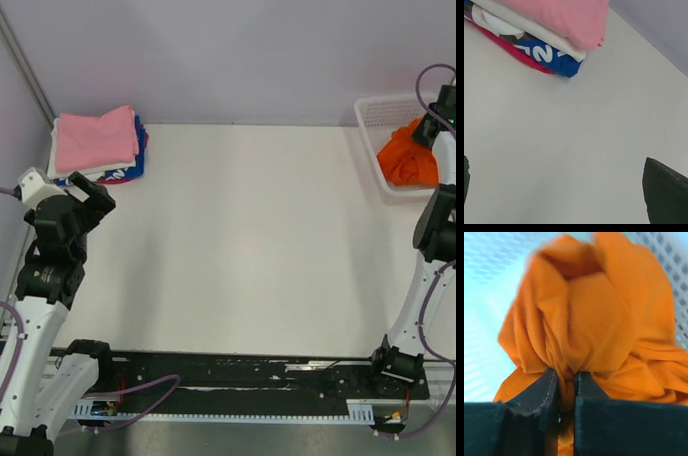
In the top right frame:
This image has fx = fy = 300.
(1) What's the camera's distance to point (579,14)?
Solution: 41.1 centimeters
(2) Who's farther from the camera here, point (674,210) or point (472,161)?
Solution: point (472,161)
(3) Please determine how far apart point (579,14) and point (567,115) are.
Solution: 14.6 centimeters
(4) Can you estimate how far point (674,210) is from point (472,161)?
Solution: 30.3 centimeters
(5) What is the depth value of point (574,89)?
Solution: 49.0 centimeters
